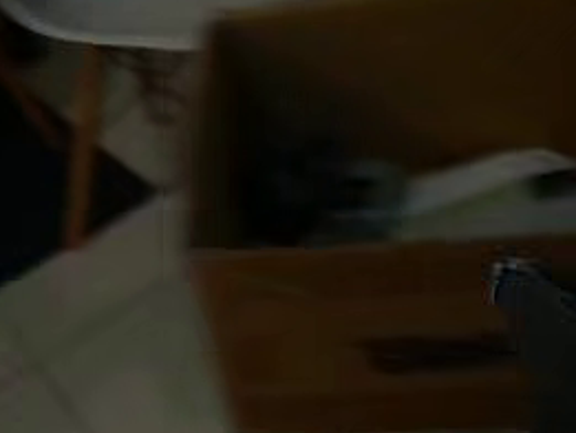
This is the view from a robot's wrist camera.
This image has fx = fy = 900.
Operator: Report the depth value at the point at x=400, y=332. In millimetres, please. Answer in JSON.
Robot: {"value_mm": 510}
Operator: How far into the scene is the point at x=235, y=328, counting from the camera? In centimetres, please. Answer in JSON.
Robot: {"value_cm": 51.0}
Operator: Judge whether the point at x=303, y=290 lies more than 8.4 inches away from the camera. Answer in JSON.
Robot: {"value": true}
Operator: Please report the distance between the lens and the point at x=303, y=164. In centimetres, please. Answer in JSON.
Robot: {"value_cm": 71.2}
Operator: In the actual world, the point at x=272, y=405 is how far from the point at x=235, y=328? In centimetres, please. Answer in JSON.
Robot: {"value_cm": 7.3}
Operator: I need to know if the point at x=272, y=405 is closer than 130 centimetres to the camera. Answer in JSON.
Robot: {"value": true}
